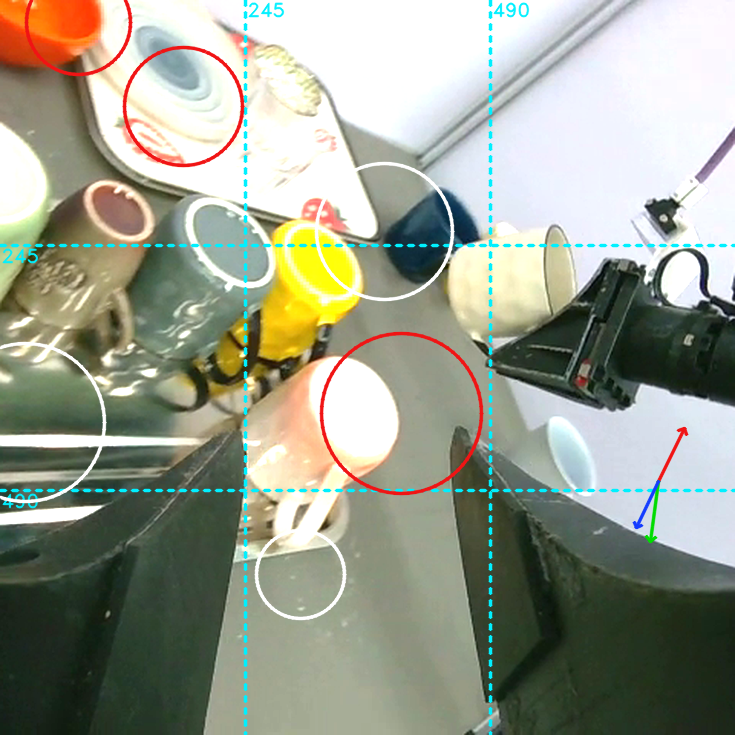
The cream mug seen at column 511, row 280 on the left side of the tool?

nope

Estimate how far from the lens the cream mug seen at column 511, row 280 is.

approx. 471 millimetres

